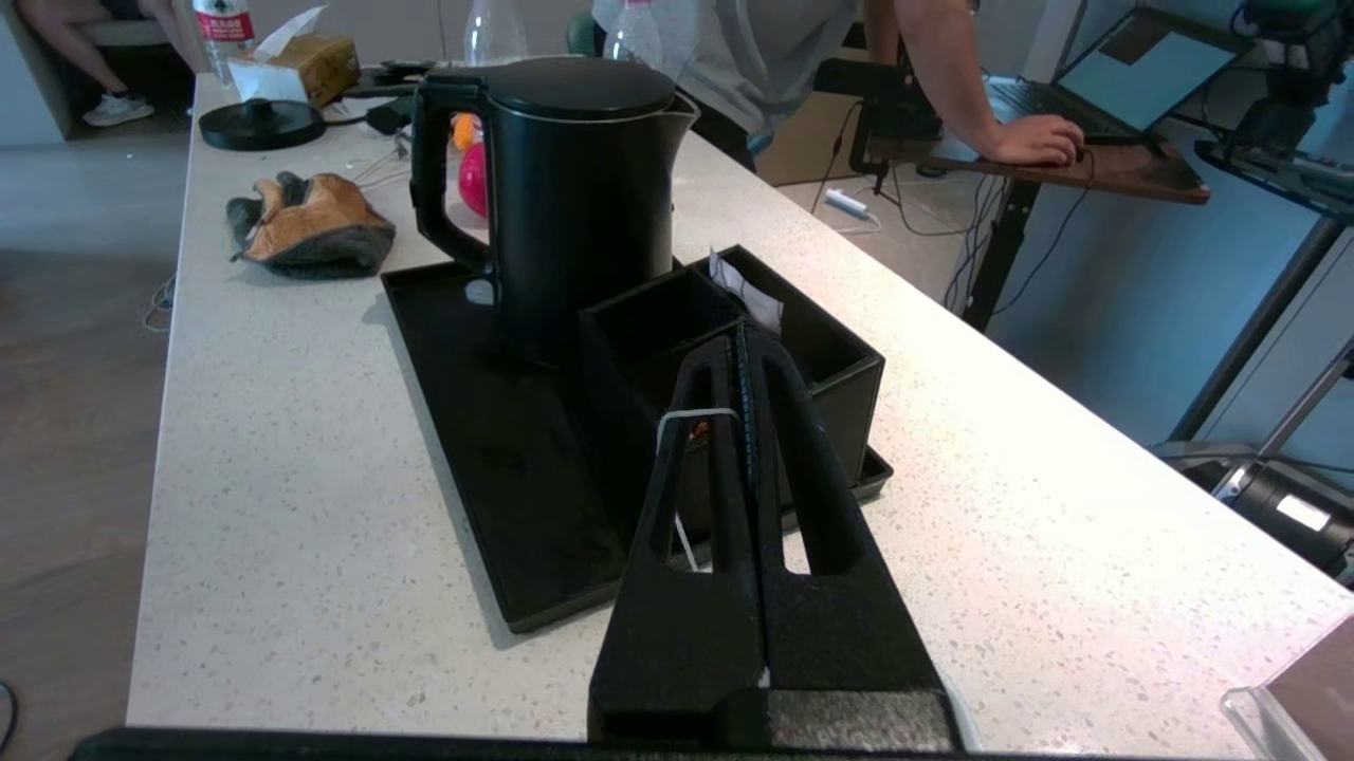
the black kettle physical width	189 mm
farther item, the small white tag at (1295, 508) vs the black kettle	The small white tag
the black kettle at (585, 117) distance from the small white tag at (1295, 508)	1039 mm
